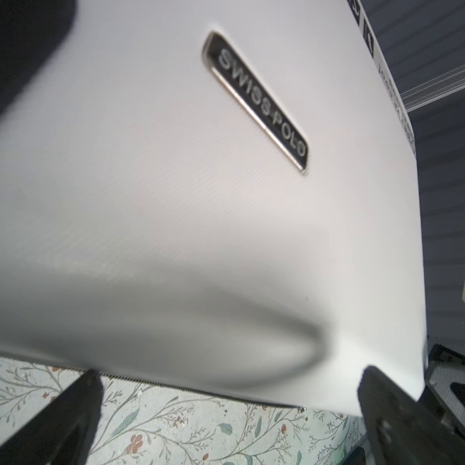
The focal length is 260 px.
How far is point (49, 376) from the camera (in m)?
0.21
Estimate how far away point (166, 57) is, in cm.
7.4
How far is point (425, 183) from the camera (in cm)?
66.2
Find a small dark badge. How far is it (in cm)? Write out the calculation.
Position in the image: (223, 62)
Edge pixels: (206, 41), (307, 162)
Size in the image = sqrt((307 - 206)^2 + (162 - 41)^2) = 158 px
Real size: about 5.9 cm
Distance from the camera = focal length * real size / size in the image = 260 * 5.9 / 158 = 9.7 cm
